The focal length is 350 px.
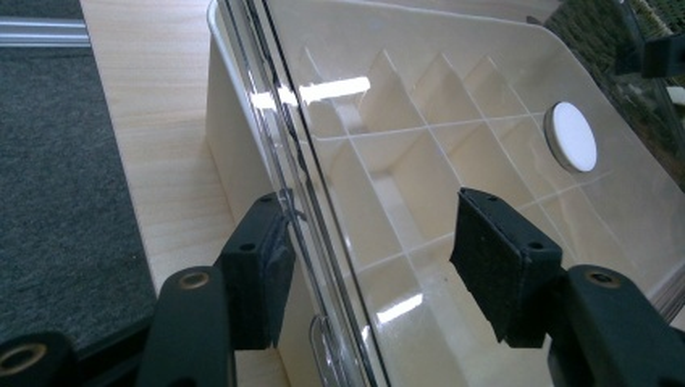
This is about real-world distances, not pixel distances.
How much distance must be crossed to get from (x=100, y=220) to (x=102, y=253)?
76mm

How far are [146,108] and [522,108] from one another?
0.864ft

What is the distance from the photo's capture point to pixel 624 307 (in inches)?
2.27

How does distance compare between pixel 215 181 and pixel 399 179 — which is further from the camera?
pixel 399 179

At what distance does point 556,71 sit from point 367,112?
171 mm

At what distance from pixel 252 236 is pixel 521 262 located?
0.054 metres

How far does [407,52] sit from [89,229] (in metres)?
0.765

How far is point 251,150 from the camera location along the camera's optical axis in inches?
4.76

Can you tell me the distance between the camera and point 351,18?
19.2 centimetres

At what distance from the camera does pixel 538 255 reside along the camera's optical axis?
0.223 feet

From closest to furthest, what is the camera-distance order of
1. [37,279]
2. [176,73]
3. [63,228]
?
1. [176,73]
2. [37,279]
3. [63,228]

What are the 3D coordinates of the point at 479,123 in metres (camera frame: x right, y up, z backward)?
(0.092, 0.048, -0.237)

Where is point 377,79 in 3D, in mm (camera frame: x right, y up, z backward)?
(23, 76, -233)

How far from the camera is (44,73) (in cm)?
82.6

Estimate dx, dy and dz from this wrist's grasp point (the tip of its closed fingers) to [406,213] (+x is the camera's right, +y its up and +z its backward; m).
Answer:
(0.032, -0.006, -0.116)

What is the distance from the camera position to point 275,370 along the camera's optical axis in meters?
0.159

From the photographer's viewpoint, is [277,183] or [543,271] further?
[277,183]

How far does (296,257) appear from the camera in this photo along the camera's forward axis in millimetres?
88

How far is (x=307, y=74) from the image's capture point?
0.195 m

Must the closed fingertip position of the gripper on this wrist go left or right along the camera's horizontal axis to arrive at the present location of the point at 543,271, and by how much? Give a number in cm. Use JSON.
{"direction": "right", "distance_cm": 3.0}

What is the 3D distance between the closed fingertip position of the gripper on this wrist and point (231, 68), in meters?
0.074

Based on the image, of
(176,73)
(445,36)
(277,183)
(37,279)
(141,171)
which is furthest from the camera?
(37,279)

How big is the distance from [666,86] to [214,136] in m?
0.388

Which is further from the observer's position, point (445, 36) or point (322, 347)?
point (445, 36)

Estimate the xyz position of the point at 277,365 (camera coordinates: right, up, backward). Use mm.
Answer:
(-30, -79, -161)

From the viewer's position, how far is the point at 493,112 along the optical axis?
28.4 centimetres

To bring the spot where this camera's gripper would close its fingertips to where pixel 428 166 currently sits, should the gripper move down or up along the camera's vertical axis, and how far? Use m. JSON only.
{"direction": "up", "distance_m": 0.024}
